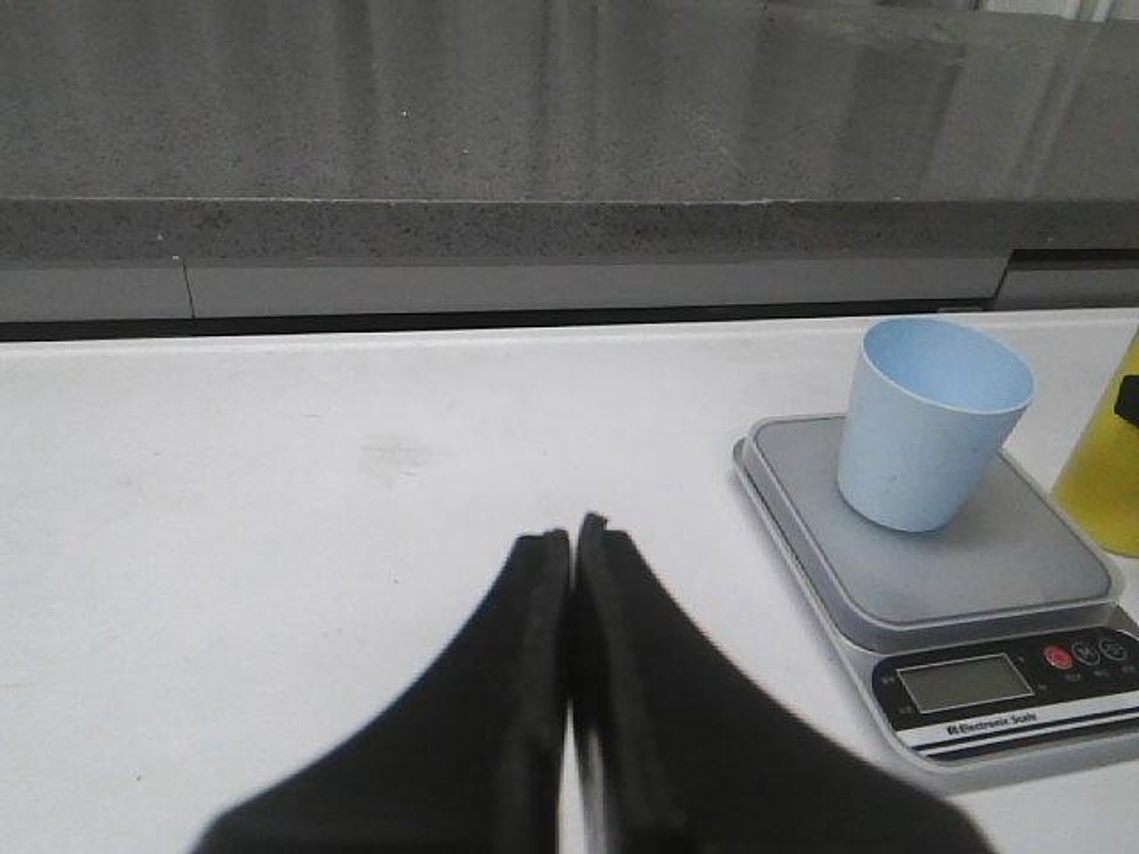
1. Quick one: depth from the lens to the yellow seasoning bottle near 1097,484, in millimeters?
461 mm
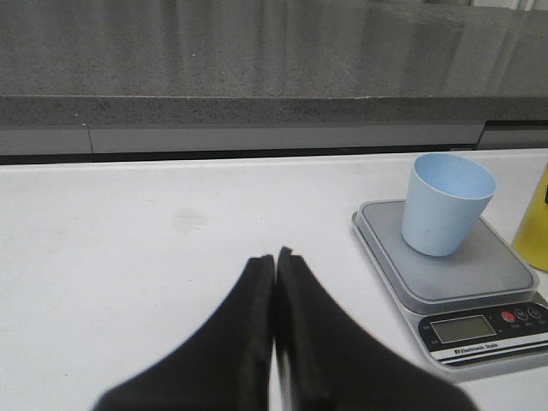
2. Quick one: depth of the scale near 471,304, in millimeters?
383 mm
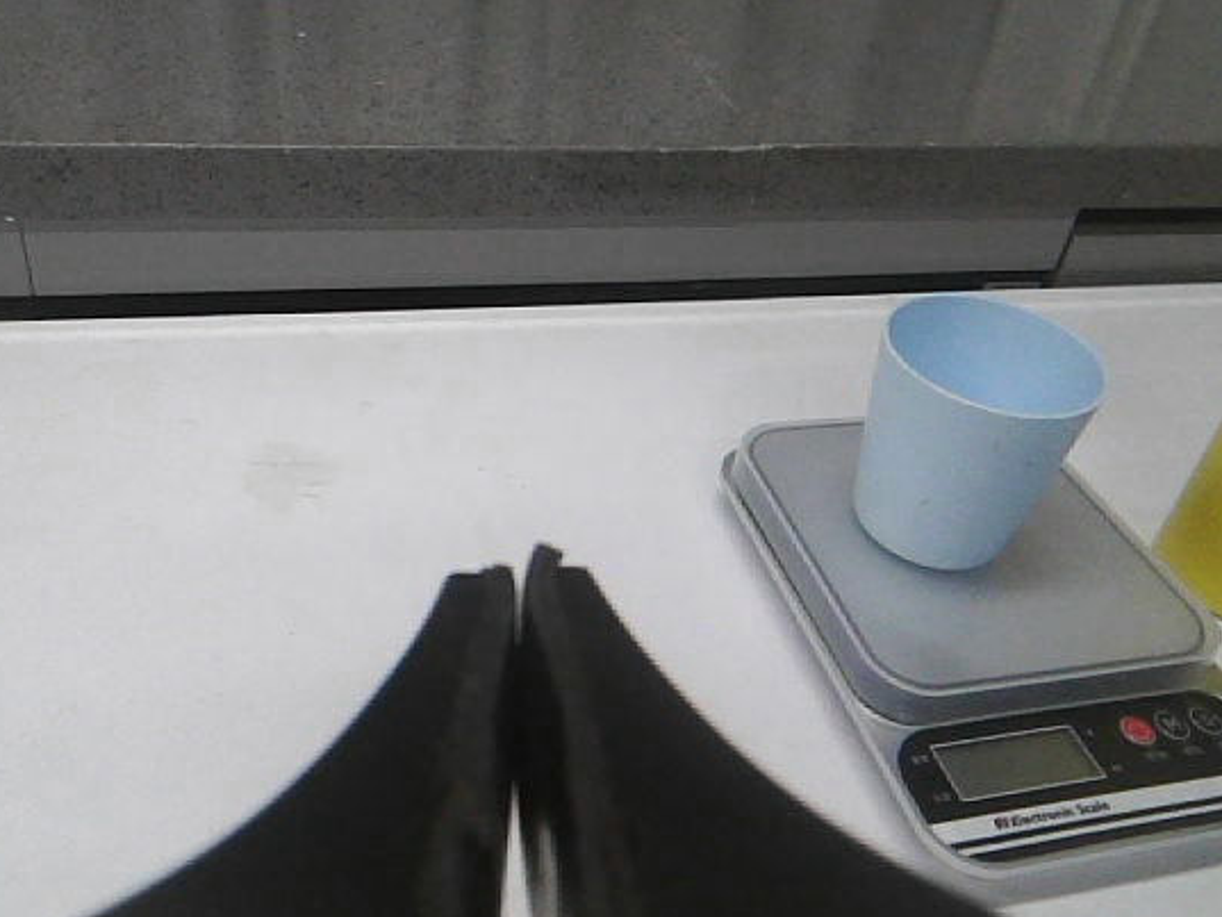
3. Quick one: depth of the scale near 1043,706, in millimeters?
386 mm
